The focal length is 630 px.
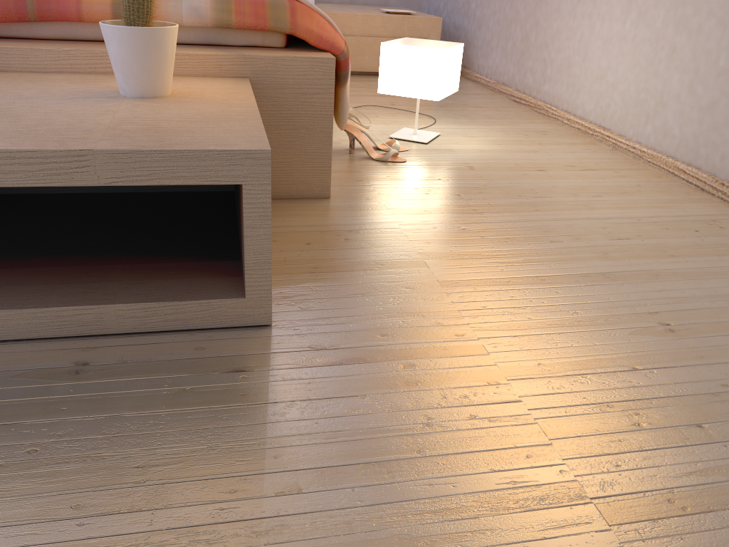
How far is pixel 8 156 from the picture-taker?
2.85 feet

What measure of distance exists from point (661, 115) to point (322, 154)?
4.11 feet

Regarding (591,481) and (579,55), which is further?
(579,55)

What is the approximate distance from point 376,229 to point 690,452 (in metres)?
0.84

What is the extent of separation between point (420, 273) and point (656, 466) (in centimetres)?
60

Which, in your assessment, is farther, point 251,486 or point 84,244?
point 84,244

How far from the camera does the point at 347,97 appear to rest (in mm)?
1663

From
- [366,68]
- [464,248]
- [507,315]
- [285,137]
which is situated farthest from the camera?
[366,68]

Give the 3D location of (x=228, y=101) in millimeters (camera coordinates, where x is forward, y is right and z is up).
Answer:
(1241, -268, 338)

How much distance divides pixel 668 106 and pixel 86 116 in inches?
72.5

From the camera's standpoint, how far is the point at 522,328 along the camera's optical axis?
1116 millimetres

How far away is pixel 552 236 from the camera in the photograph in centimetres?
153

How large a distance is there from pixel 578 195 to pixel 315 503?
1382 millimetres

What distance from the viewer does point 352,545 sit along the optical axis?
0.68 meters

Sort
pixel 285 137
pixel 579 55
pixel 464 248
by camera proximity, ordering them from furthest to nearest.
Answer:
1. pixel 579 55
2. pixel 285 137
3. pixel 464 248

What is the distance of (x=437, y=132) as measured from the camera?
8.04 feet

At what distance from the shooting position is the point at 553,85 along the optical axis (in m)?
2.82

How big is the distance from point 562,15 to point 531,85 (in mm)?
369

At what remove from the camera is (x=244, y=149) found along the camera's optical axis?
0.93 metres

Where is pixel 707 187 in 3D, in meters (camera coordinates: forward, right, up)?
(1.92, 1.04, 0.26)

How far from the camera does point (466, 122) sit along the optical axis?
104 inches

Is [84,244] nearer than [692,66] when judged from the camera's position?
Yes

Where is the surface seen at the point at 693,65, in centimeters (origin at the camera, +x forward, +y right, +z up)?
(199, 104, 66)
